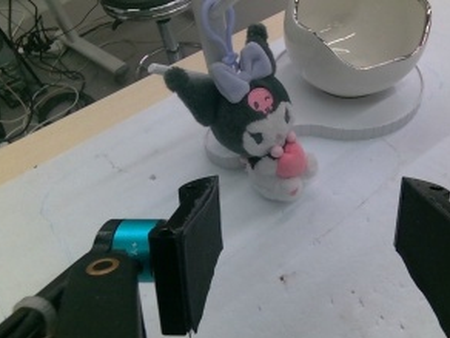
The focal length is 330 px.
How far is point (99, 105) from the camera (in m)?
0.406
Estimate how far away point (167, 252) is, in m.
0.072
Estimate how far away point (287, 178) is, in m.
0.260
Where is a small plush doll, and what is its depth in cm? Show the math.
Location: (235, 98)
Edges: (218, 62), (291, 200)
Size in pixels = √((291 − 218)² + (200 − 62)²) = 156 px
Actual size ≈ 11.6 cm
Depth = focal length × actual size / size in pixels = 330 × 11.6 / 156 = 24.5 cm
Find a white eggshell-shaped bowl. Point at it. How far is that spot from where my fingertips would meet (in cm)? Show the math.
Where the fingertips would meet: pixel (307, 204), depth ≈ 11.2 cm
White eggshell-shaped bowl: pixel (355, 42), depth ≈ 35.8 cm
Forward = object depth − fingertip depth = 35.8 − 11.2 = 24.6 cm
Right of the fingertips ≈ 7.5 cm
Down from the fingertips ≈ -15.9 cm
Distance = √(forward² + right² + down²) = √(24.6² + 7.5² + (-15.9)²) = 30.2 cm
